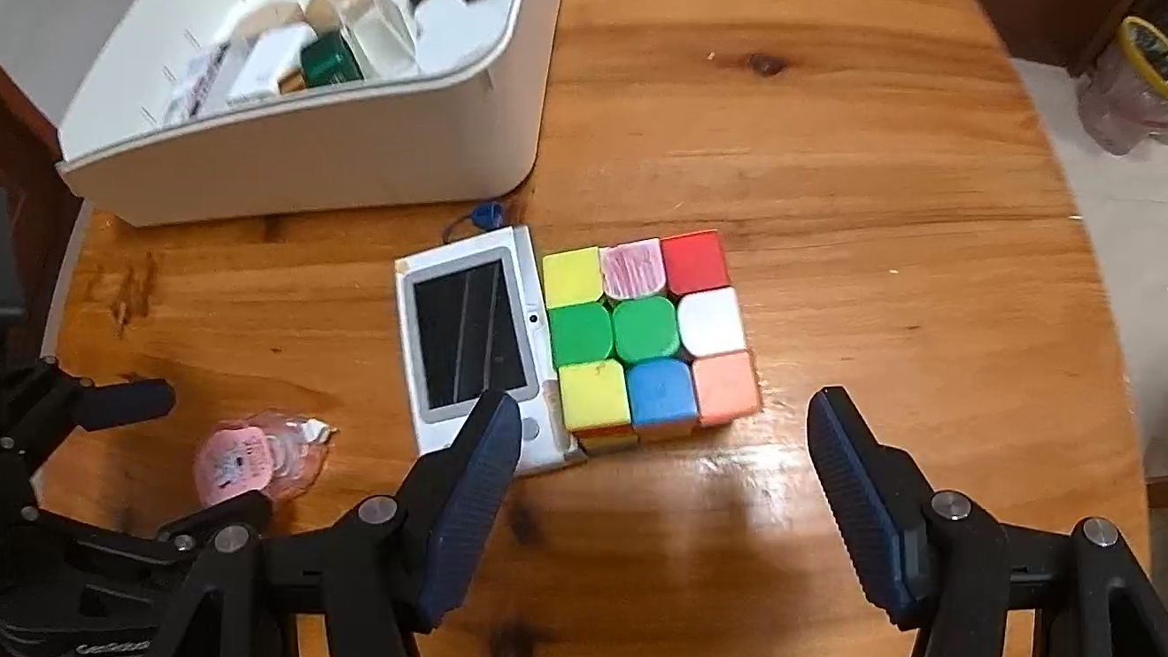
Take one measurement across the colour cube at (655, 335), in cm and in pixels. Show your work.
Actual size ≈ 5.2 cm
Edges: (553, 359), (741, 316)
Apparent size = √((741 − 553)² + (359 − 316)²) = 193 px
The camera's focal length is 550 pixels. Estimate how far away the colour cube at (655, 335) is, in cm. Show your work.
Distance = focal length × actual size / apparent size = 550 × 5.2 / 193 = 14.8 cm
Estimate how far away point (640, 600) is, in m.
0.162
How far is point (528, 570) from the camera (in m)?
0.166
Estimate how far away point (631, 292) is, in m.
0.151
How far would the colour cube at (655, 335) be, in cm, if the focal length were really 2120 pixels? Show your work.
Distance = focal length × actual size / apparent size = 2120 × 5.2 / 193 = 57.1 cm
